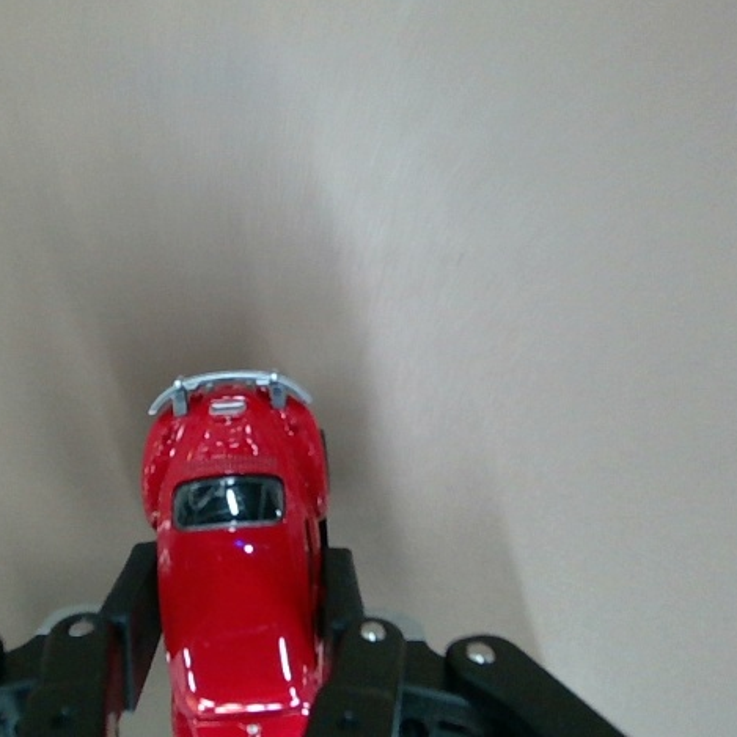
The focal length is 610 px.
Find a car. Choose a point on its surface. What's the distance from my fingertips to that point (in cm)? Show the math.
Where the fingertips would meet: at (246, 583), depth ≈ 16.4 cm
Car: at (236, 462), depth ≈ 13.4 cm
Forward = object depth - fingertip depth = 13.4 - 16.4 = -3.0 cm
Right of the fingertips ≈ 0.0 cm
Down from the fingertips ≈ -3.8 cm
Total distance = √(forward² + right² + down²) = √((-3.0)² + 0.0² + (-3.8)²) = 4.8 cm
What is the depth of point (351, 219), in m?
0.205
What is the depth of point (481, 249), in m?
0.206
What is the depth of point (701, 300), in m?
0.207
